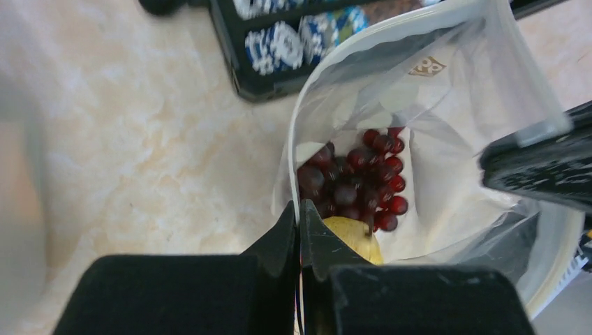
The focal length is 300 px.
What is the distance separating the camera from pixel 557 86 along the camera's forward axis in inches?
16.48

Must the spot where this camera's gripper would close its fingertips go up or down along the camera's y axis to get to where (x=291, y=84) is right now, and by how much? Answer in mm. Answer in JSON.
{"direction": "up", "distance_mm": 93}

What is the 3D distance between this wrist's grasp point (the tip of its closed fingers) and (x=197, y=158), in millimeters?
174

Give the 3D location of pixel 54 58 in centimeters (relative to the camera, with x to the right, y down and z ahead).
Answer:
(-21.6, -9.6, 26.1)

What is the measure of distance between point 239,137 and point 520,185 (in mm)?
245

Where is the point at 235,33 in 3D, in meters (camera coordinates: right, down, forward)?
(-0.055, -0.113, 0.252)

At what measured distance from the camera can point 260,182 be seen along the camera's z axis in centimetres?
30.4

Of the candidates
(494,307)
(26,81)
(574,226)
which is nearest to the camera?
(494,307)

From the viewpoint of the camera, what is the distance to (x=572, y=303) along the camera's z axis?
15.78 inches

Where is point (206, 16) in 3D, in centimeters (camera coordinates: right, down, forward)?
(-9.4, -15.0, 29.6)

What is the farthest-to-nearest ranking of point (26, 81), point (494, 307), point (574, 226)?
point (26, 81) → point (574, 226) → point (494, 307)

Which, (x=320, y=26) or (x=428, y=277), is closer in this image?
(x=428, y=277)

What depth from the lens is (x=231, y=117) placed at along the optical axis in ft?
0.981

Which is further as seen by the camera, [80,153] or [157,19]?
[157,19]

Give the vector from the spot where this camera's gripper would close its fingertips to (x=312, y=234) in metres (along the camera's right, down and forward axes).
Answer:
(0.004, 0.002, -0.050)

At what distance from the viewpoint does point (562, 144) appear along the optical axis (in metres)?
0.089

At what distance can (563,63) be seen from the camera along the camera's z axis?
423 mm

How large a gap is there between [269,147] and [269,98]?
0.050m

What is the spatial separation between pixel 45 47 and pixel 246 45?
177 millimetres

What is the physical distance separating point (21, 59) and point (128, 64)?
0.082 metres

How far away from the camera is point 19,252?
210mm

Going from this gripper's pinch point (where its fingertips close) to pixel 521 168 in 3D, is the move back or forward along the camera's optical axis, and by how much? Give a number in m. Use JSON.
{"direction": "back", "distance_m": 0.055}

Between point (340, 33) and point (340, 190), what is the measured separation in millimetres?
136

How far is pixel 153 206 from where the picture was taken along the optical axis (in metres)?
0.277

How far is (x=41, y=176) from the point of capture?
0.255 meters

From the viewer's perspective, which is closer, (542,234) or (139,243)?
(542,234)

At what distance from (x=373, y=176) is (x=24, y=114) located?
0.301 m
